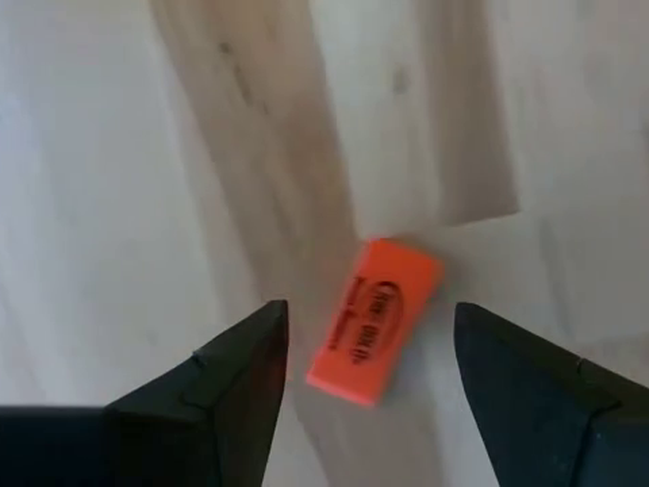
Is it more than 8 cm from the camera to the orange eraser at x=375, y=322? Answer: yes
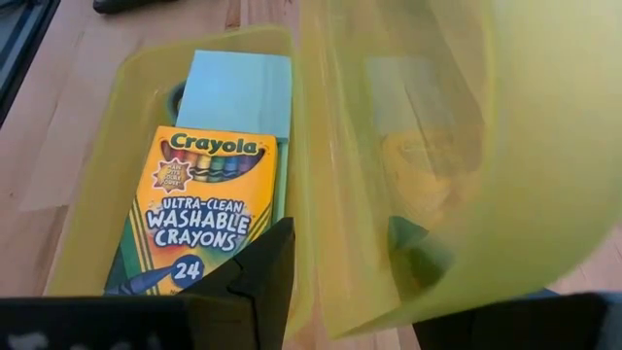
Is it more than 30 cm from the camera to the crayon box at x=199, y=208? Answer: no
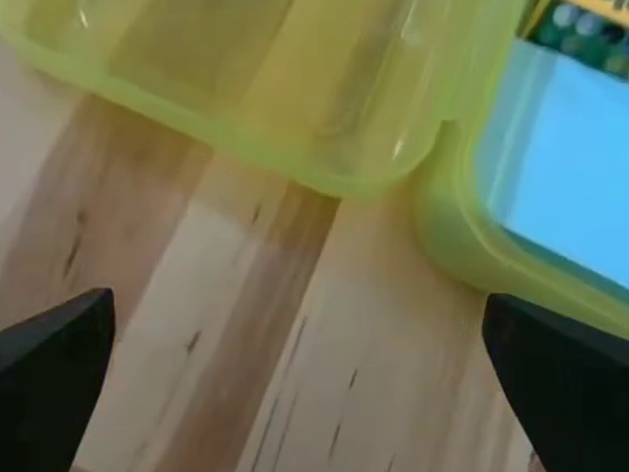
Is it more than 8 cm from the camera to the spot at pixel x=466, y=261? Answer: yes
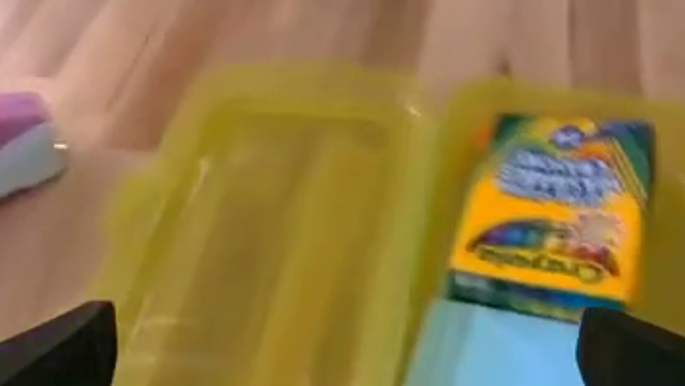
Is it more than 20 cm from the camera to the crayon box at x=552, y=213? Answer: yes
